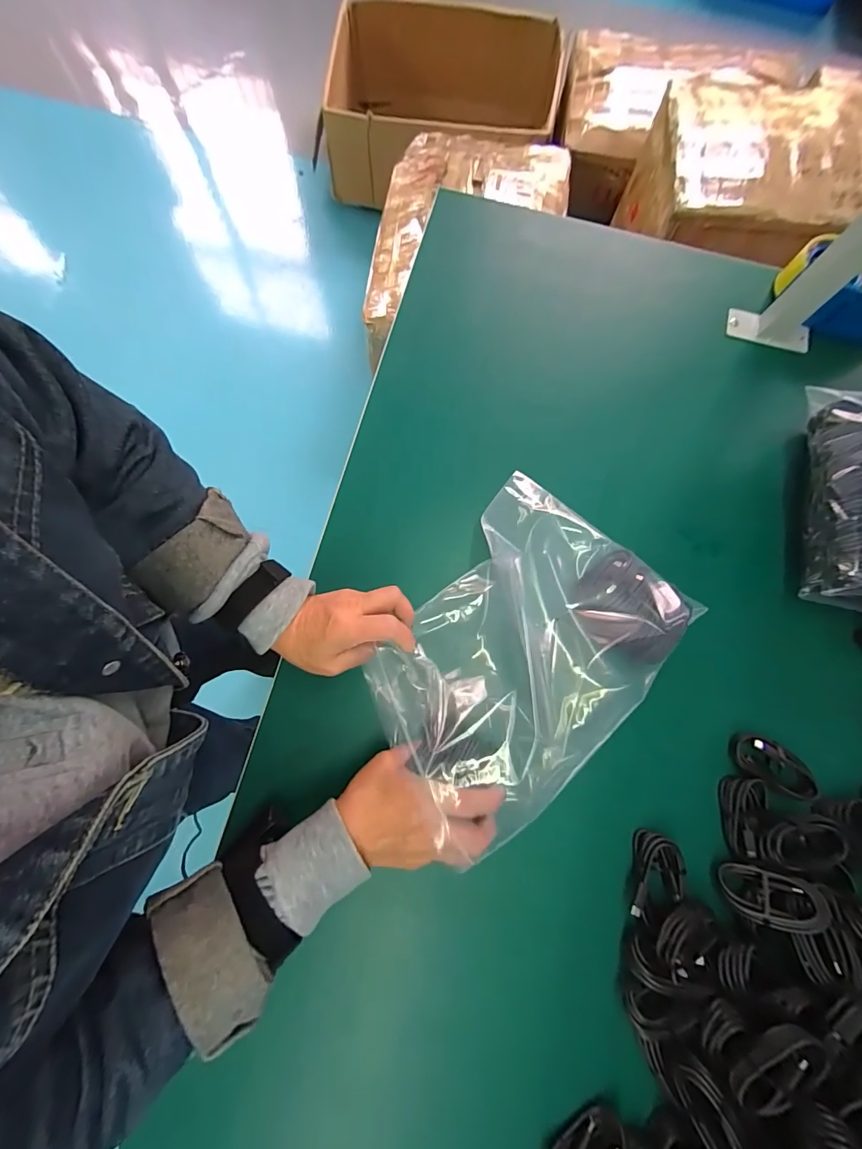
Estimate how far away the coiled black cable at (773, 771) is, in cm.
39.1
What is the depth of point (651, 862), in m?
0.359
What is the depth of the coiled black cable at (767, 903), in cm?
35.4
